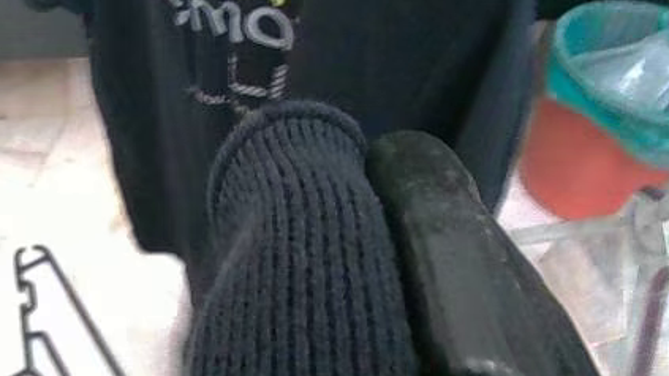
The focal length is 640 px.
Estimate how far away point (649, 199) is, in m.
0.578
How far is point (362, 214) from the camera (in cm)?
6.8
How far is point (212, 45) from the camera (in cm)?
38.4
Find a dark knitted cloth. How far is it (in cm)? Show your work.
Pixel: (287, 209)
Opposite edges: (190, 335), (408, 333)
Size in pixels = √((408 - 190)² + (335 - 333)²) = 218 px
True size ≈ 2.1 cm
Depth = focal length · true size / size in pixels = 640 · 2.1 / 218 = 6.2 cm
